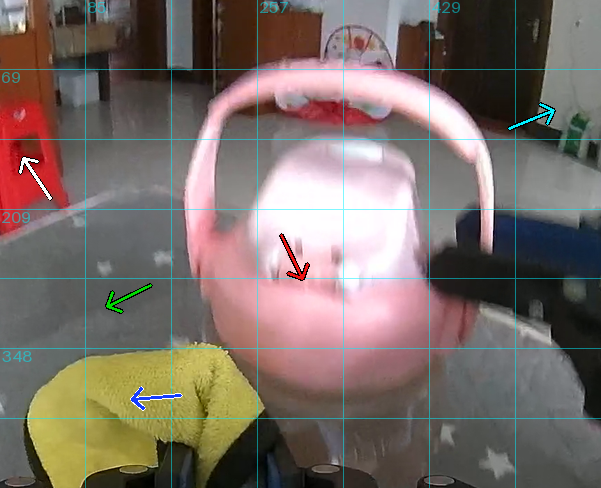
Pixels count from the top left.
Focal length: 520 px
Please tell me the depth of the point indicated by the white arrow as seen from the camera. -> 7 feet.
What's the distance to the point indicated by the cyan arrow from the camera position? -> 14 feet.
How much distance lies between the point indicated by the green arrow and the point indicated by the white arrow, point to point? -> 6 feet.
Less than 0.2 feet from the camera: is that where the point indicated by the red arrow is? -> No.
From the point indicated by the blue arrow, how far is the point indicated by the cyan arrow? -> 16 feet.
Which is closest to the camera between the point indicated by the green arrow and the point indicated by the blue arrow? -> The point indicated by the blue arrow.
